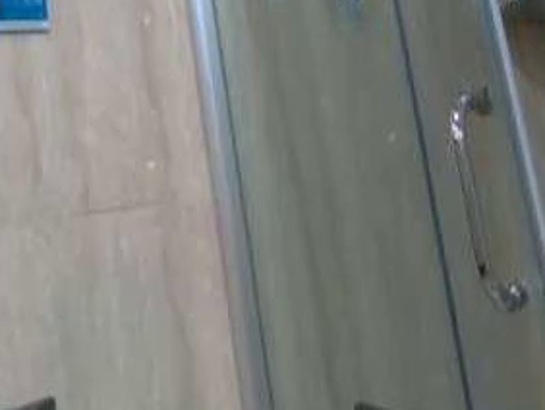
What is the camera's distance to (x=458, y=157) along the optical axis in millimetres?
671

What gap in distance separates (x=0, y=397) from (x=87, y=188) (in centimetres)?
23.9

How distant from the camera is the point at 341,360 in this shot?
0.864 m

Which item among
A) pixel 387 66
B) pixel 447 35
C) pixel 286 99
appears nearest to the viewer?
pixel 447 35

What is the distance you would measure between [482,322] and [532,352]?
0.050 metres

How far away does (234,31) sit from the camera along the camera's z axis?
3.216 ft

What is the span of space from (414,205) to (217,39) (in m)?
0.398

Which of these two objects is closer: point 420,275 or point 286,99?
point 420,275

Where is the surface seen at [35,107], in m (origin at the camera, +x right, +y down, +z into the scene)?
(-0.328, -0.102, 0.839)

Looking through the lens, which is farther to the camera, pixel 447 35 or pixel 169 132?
pixel 169 132

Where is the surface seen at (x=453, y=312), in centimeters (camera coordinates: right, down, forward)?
(18.7, 8.5, 70.2)

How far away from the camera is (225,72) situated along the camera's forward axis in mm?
983

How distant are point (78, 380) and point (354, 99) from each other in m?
0.451

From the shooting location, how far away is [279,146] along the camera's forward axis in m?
0.946

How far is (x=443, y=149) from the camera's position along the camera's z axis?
698 millimetres

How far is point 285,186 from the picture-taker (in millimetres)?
941

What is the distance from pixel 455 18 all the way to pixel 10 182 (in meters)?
0.561

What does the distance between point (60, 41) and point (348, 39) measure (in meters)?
0.400

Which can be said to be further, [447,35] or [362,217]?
[362,217]

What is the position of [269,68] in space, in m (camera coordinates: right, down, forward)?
(-0.007, -0.154, 0.960)

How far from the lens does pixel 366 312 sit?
32.24 inches

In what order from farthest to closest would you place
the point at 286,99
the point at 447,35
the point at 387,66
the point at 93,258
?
the point at 286,99 → the point at 93,258 → the point at 387,66 → the point at 447,35

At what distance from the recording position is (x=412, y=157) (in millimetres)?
740
